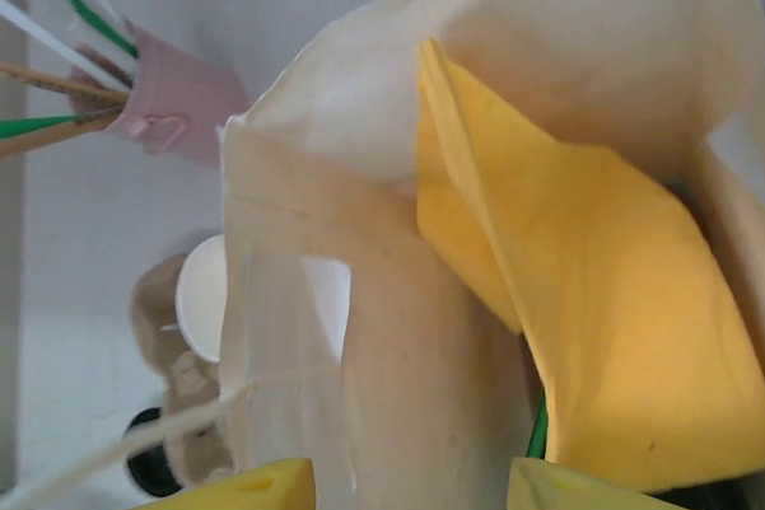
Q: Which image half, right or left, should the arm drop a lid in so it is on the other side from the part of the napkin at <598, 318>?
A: left
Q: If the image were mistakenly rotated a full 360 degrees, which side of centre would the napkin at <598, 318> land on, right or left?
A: right
